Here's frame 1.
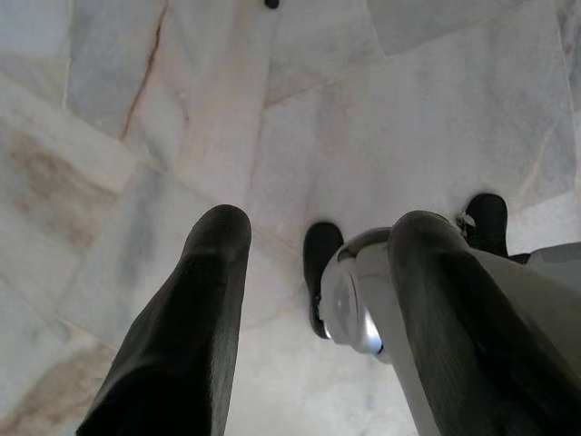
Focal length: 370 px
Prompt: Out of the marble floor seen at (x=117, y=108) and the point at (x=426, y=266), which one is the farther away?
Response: marble floor seen at (x=117, y=108)

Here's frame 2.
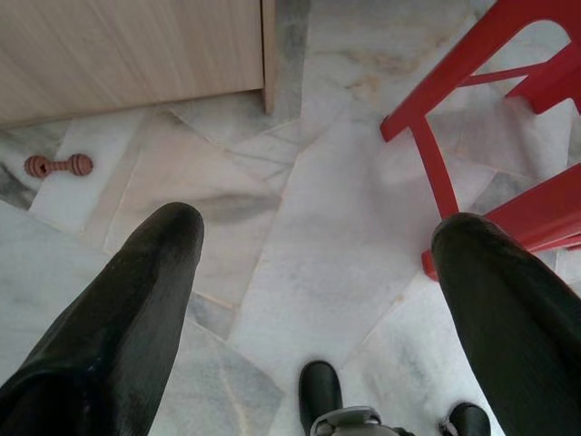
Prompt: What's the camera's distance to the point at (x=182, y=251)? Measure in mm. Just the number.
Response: 85

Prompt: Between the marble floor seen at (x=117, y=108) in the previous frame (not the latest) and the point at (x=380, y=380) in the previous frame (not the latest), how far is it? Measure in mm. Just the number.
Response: 651

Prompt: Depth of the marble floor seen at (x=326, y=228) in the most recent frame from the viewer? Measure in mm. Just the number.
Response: 699

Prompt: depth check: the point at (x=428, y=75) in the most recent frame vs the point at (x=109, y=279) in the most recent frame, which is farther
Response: point at (x=428, y=75) in the most recent frame

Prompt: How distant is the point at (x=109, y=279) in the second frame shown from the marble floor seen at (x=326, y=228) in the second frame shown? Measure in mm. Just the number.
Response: 641

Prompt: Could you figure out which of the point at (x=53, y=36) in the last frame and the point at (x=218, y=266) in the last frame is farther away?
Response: point at (x=218, y=266) in the last frame

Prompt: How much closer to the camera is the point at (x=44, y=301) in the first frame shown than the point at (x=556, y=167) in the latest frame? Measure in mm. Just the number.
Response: 127

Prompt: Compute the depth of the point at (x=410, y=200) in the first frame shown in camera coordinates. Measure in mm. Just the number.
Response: 638

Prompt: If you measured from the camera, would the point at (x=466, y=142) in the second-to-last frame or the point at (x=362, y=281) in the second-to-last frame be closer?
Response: point at (x=362, y=281) in the second-to-last frame

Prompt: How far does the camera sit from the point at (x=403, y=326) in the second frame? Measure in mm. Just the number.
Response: 660

